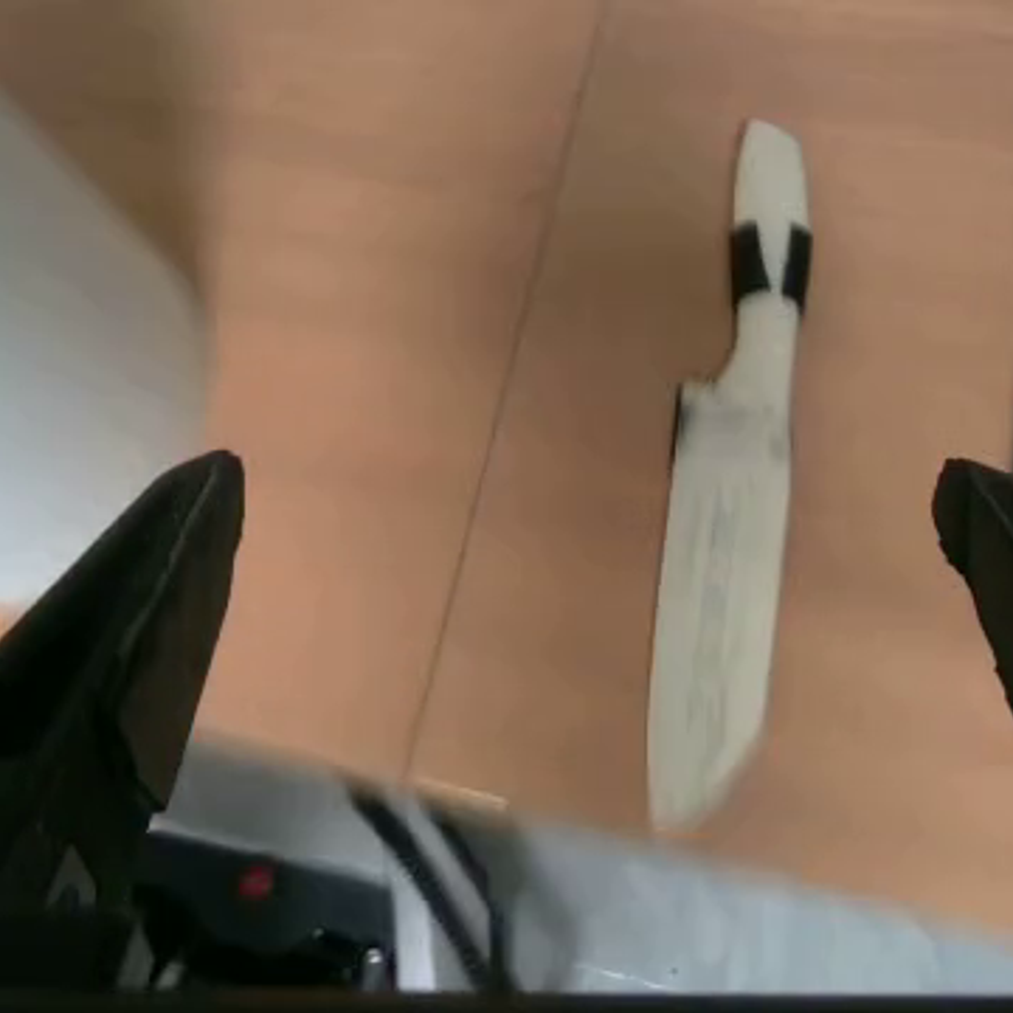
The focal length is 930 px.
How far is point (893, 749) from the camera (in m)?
0.34
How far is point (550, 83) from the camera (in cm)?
41.8
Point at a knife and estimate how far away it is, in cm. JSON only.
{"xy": [738, 507], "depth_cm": 35.3}
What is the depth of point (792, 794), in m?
0.34
